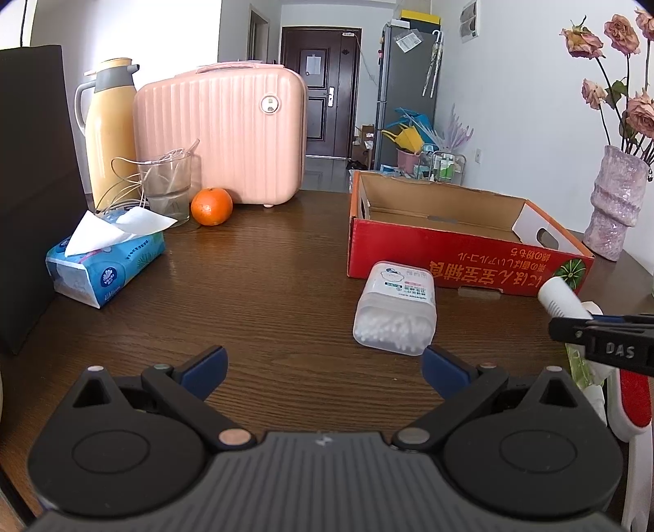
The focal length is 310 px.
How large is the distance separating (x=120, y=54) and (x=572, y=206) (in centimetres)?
360.4

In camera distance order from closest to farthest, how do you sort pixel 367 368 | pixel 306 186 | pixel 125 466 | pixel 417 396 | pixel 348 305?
pixel 125 466 → pixel 417 396 → pixel 367 368 → pixel 348 305 → pixel 306 186

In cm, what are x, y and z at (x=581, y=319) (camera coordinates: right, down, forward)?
(18.2, 3.4, 15.9)

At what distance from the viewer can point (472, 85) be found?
64.29 inches

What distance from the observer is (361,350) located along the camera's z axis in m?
0.245

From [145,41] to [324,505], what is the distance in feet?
10.768

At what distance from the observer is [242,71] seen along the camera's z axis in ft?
1.226

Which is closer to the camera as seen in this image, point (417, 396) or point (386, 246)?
point (417, 396)

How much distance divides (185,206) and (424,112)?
2836 mm

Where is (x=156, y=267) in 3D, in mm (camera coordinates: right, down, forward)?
(-205, -6, 332)

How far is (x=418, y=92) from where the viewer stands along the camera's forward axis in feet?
8.104

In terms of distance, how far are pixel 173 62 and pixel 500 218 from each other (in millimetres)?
2848

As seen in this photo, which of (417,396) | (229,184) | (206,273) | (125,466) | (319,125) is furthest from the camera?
(319,125)

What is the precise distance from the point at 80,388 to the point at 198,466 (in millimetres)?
52

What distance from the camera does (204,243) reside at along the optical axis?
0.387 meters

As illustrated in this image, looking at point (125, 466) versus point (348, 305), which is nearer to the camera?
point (125, 466)

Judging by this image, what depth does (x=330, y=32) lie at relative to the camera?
3444mm

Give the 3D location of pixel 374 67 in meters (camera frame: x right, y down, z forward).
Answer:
(0.700, -2.967, 3.674)

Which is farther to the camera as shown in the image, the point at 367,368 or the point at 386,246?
the point at 386,246

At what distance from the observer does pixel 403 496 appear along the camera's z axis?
0.041 m

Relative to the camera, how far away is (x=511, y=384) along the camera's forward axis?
8.1 cm

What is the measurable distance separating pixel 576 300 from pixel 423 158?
2090mm

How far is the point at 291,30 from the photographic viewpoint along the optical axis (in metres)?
3.451
